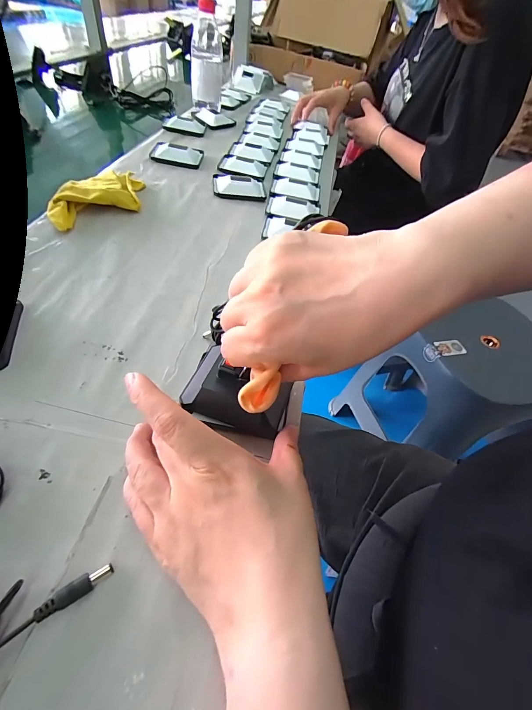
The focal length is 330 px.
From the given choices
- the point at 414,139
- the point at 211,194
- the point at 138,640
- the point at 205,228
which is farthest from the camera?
the point at 414,139

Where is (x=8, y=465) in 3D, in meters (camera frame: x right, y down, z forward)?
(-0.163, 0.070, 0.208)

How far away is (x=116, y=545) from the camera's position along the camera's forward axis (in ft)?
0.619

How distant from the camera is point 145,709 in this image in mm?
150

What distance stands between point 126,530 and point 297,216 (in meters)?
0.432

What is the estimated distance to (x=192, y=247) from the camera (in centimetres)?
40.1

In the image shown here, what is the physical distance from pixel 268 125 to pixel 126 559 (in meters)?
0.797

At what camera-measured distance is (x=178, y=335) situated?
0.990 ft

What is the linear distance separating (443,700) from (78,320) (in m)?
0.339

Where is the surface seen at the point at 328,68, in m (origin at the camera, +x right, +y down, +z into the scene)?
(0.198, -0.897, 1.032)

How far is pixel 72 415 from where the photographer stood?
23.7 centimetres

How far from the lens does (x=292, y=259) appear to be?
0.170m

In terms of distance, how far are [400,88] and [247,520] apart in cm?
102.3

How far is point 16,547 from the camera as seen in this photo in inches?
7.18

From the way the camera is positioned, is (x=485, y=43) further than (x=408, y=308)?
Yes

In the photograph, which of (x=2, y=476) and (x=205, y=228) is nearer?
(x=2, y=476)

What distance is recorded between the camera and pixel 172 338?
0.299 m

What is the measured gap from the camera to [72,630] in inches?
6.32

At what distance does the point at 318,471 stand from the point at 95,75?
93.1 cm

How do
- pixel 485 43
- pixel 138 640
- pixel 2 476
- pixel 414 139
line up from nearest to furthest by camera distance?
1. pixel 138 640
2. pixel 2 476
3. pixel 485 43
4. pixel 414 139

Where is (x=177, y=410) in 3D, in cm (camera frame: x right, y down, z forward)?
(-4.9, 3.1, 18.1)

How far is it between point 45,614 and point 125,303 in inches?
9.42

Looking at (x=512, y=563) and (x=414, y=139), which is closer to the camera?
(x=512, y=563)
